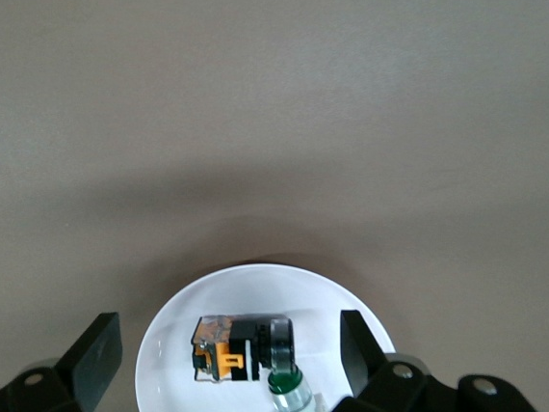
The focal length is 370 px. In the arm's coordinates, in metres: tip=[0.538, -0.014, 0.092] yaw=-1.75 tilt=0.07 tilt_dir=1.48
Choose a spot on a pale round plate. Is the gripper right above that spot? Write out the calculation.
Pale round plate: pixel (253, 288)
Spot straight below the gripper: (248, 249)
Error right in the picture ≈ 0.004 m
Error up in the picture ≈ -0.027 m
Picture right, in the arm's axes = (cos(yaw), sin(yaw)) = (cos(-1.75), sin(-1.75)) = (-0.178, -0.984)
Picture up, in the arm's axes = (-sin(yaw), cos(yaw)) = (0.984, -0.178)
Move = error right × picture right + error up × picture up = 0.004 × (-0.178, -0.984) + (-0.027) × (0.984, -0.178) = (-0.027, 0.001) m
Target = tip + move = (0.538, -0.014) + (-0.027, 0.001) = (0.511, -0.013) m
Distance to move = √((-0.027)² + 0.001²) = 0.027 m
Lined up (within 0.02 m)? 0.027 ≥ 0.02, so no
